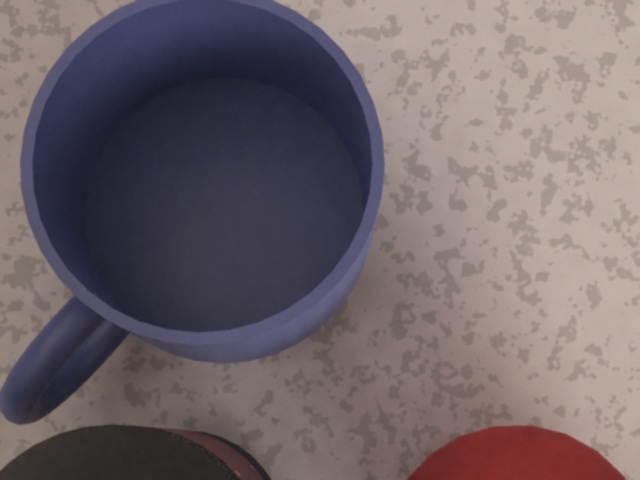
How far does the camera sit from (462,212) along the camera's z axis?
0.404 m

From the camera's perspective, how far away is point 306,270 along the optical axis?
0.397 m

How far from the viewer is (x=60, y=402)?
0.367 meters

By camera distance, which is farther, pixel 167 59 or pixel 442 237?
pixel 442 237

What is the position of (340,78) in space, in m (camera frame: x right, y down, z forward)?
(0.005, -0.041, 0.340)

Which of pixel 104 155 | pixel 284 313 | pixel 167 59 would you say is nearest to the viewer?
pixel 284 313

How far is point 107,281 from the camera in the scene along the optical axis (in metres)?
0.397

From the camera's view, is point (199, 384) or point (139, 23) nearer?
point (139, 23)

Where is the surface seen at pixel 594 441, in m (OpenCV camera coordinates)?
(0.080, 0.059, 0.394)

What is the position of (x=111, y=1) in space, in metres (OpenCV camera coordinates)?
(-0.064, -0.073, 0.414)

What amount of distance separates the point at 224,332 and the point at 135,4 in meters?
0.084

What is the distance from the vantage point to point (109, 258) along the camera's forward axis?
39.8cm

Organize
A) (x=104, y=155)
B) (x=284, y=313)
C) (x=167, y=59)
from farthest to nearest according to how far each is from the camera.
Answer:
(x=104, y=155) > (x=167, y=59) > (x=284, y=313)

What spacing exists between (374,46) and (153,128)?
0.072m

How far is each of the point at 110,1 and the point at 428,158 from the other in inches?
4.27

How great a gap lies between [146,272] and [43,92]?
0.083 meters

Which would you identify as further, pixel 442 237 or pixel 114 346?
pixel 442 237

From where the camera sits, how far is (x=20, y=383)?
1.089 ft

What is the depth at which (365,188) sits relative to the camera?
0.374 m

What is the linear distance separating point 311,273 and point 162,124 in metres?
0.063

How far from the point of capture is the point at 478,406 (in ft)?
1.298

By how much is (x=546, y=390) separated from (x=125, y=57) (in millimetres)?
155

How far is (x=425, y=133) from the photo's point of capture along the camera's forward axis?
408 mm
